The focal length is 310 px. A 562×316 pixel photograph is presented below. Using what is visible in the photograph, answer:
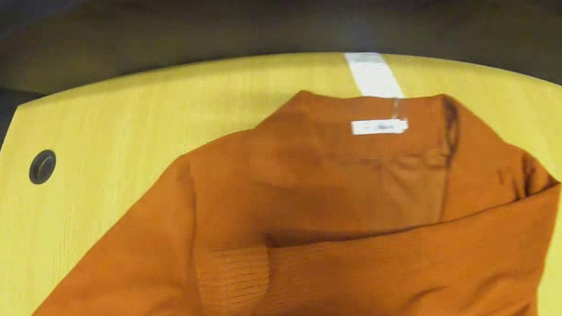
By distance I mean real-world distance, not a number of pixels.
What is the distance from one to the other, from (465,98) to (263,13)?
0.264 metres

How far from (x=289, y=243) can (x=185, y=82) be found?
25.6cm

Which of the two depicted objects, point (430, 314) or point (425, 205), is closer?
point (430, 314)

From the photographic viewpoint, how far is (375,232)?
0.814 ft

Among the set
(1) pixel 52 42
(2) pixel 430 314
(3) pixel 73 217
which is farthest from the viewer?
(3) pixel 73 217

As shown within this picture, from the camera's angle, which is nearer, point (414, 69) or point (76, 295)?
point (76, 295)

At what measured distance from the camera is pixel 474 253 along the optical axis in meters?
0.226

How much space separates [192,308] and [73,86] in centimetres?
39.8

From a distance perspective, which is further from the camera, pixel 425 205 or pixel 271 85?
pixel 271 85

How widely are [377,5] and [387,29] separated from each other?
50 millimetres

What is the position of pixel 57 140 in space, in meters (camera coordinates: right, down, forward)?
(-0.319, -0.043, 0.345)

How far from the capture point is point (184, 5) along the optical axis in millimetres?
235

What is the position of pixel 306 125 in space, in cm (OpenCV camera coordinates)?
(2.6, -3.7, 29.6)

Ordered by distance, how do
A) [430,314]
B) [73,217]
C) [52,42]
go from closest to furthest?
[430,314] → [52,42] → [73,217]

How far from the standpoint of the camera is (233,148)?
0.957 feet

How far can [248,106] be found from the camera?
1.083ft

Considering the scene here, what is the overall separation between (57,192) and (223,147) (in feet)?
0.787

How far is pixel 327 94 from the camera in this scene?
329 mm

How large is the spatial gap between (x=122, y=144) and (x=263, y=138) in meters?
0.179

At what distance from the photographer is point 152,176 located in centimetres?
30.5

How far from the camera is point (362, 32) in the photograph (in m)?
0.303

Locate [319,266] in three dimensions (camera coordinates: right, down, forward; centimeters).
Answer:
(3.5, 9.9, 23.0)

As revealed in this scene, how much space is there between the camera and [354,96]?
1.069 feet
